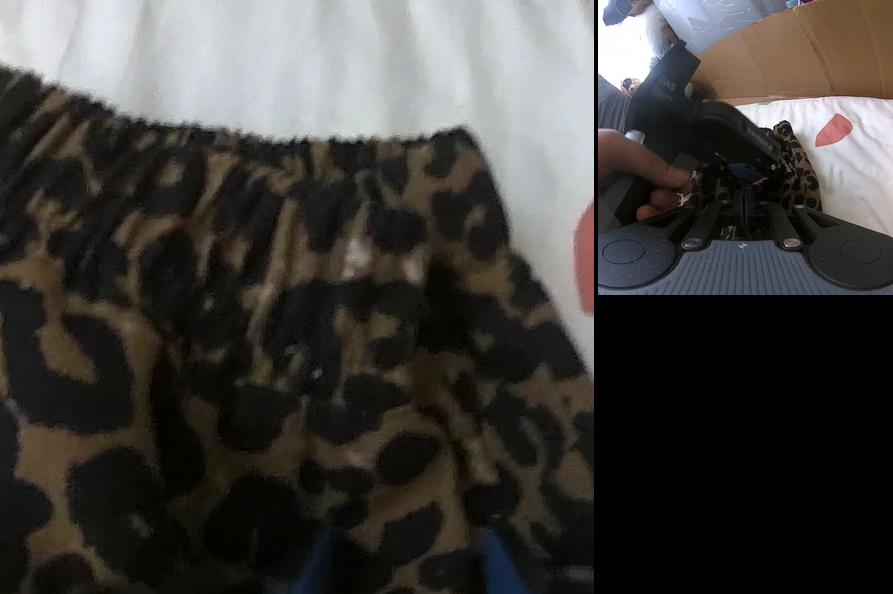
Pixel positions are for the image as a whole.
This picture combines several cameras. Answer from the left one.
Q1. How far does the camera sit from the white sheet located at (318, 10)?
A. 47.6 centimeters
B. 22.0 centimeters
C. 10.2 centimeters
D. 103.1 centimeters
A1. B.

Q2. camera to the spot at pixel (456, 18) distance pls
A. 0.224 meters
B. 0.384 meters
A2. A.

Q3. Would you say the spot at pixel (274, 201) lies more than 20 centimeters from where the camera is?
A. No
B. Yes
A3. A.

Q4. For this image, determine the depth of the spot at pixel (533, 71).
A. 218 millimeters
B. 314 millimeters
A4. A.

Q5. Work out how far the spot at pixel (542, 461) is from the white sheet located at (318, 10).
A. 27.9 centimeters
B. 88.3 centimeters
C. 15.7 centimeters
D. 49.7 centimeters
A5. C.

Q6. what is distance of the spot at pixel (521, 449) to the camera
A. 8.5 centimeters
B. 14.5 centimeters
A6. B.

